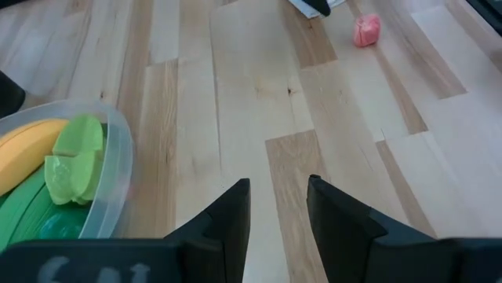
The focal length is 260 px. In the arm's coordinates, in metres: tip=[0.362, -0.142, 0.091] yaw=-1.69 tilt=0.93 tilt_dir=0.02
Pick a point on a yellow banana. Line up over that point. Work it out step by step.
Yellow banana: at (27, 144)
Going straight down, the gripper lands at: (291, 238)
Offset right in the image: about -0.202 m
Offset up in the image: about 0.066 m
Image right, in the arm's axes = (cos(yaw), sin(yaw)) = (cos(-1.69), sin(-1.69)) = (-0.119, -0.993)
Image up, in the arm's axes = (-sin(yaw), cos(yaw)) = (0.993, -0.119)
Move = offset right * image right + offset up * image up = -0.202 * (-0.119, -0.993) + 0.066 * (0.993, -0.119) = (0.090, 0.193) m
New position = tip + move = (0.362, -0.142) + (0.090, 0.193) = (0.452, 0.051) m
Distance to move = sqrt(0.090^2 + 0.193^2) = 0.213 m
Lined up already (within 0.02 m)? 0.213 >= 0.02, so no
